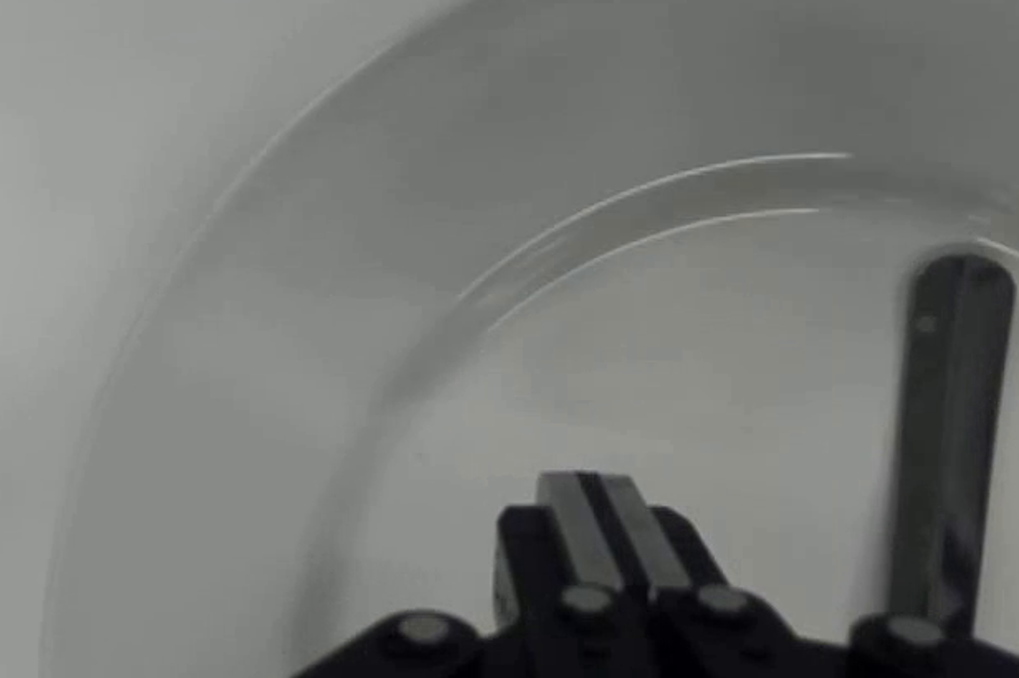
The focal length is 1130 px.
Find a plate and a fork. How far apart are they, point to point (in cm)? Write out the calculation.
Plate: at (202, 482), depth: about 18.9 cm
Fork: at (950, 437), depth: about 19.5 cm
Difference in the image plane: about 12.8 cm
Depth difference = 19.5 - 18.9 = 0.6 cm
Straight-line distance = sqrt(difference in the image plane^2 + depth difference^2) = sqrt(12.8^2 + 0.6^2) = 12.8 cm
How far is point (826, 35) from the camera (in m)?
0.185
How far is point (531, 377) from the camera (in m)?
0.198
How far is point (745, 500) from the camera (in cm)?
19.8
